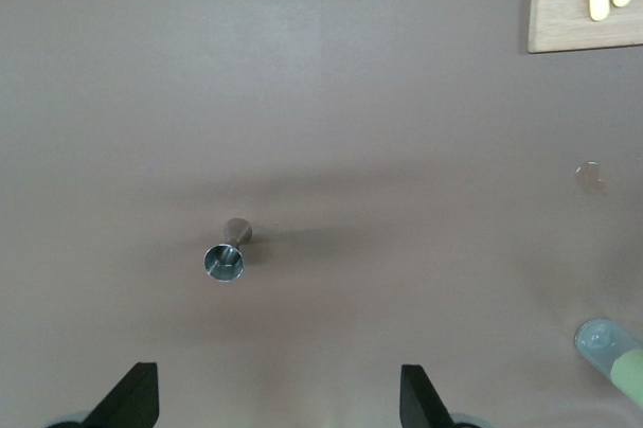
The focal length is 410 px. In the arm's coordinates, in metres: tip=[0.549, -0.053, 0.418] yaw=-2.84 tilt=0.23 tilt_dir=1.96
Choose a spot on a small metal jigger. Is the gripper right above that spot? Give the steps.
Small metal jigger: at (222, 257)
Going straight down, the gripper lands at: (293, 164)
Gap right in the image ~ -0.085 m
Gap up in the image ~ -0.087 m
Image right, in the arm's axes = (cos(yaw), sin(yaw)) = (cos(-2.84), sin(-2.84)) = (-0.955, -0.297)
Image up, in the arm's axes = (-sin(yaw), cos(yaw)) = (0.297, -0.955)
Move = gap right * image right + gap up * image up = -0.085 * (-0.955, -0.297) + (-0.087) * (0.297, -0.955) = (0.055, 0.108) m
Goal = tip + move = (0.549, -0.053) + (0.055, 0.108) = (0.604, 0.055) m
Distance to move = sqrt(0.055**2 + 0.108**2) = 0.121 m
Lined up (within 0.02 m)? 0.121 >= 0.02, so no
